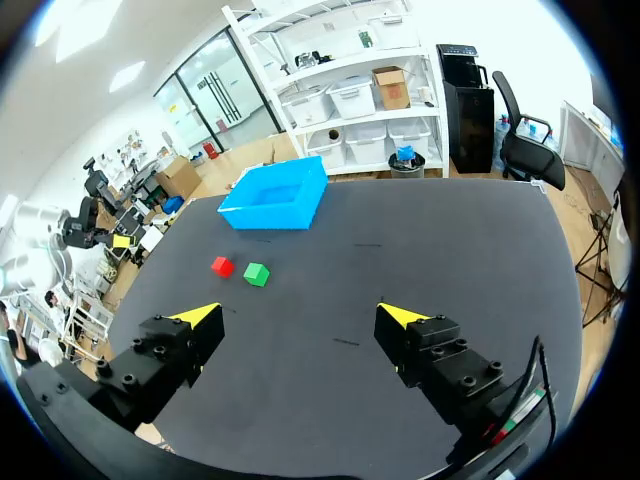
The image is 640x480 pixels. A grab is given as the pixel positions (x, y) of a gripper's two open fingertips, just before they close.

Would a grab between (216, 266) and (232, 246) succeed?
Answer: No

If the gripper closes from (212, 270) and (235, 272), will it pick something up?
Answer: Yes

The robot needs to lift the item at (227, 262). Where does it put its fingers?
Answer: [[216, 279], [233, 258]]

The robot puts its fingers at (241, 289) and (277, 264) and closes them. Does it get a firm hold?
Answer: Yes

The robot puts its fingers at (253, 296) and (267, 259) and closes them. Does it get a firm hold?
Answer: Yes

